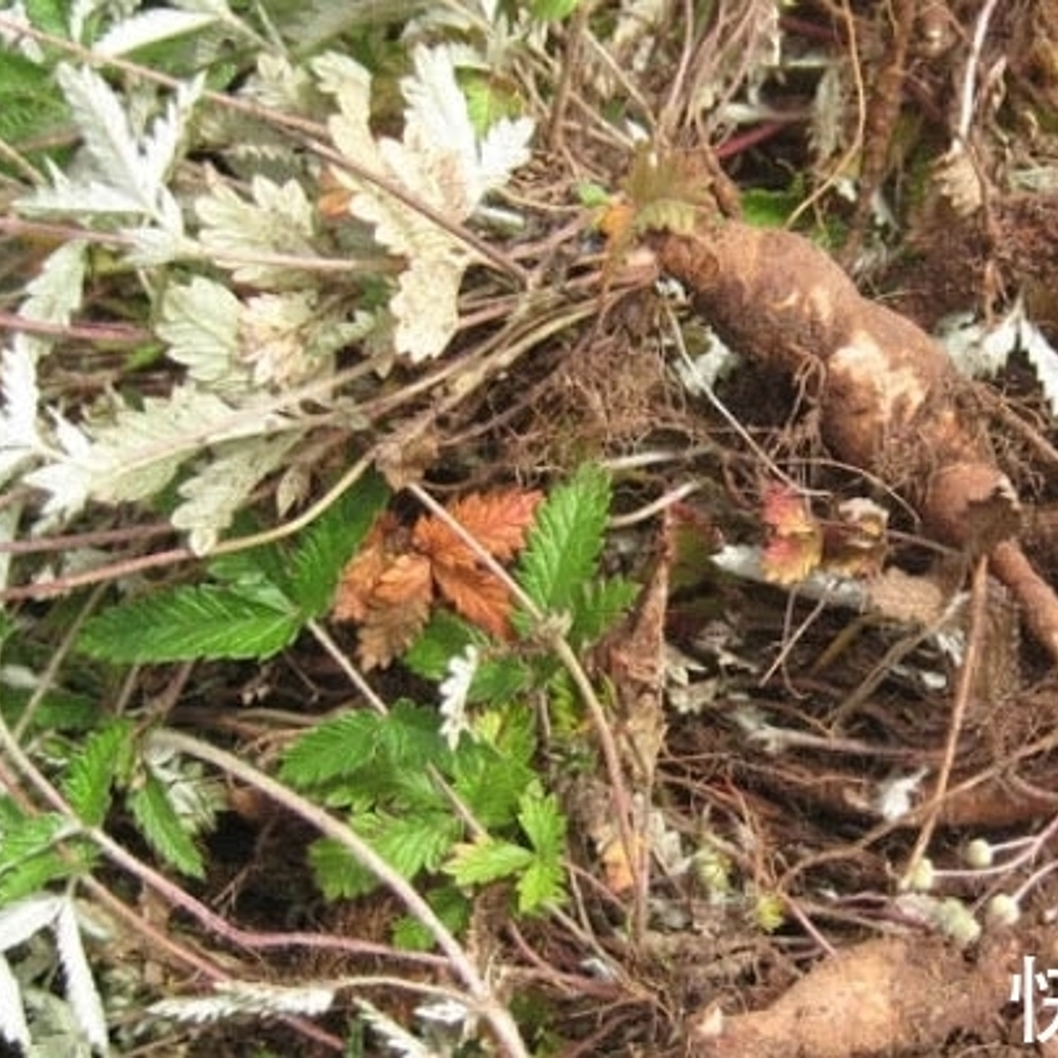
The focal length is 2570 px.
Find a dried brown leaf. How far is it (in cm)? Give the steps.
Location: (480, 525)
Opposite edges: (413, 545), (540, 501)
Apparent span = √((540 - 413)² + (545 - 501)²) = 134 px
True span ≈ 1.8 cm
Depth = focal length × true span / apparent span = 2570 × 1.8 / 134 = 34.5 cm
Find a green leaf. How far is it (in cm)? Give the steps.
Location: (188, 626)
Opposite edges: (82, 634), (300, 621)
Apparent span = √((300 - 82)² + (634 - 621)²) = 218 px
True span ≈ 2.9 cm
Depth = focal length × true span / apparent span = 2570 × 2.9 / 218 = 34.2 cm
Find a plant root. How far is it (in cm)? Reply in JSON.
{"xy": [879, 405], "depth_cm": 35.6}
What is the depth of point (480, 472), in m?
0.358
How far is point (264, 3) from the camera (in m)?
0.348
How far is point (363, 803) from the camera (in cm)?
35.0
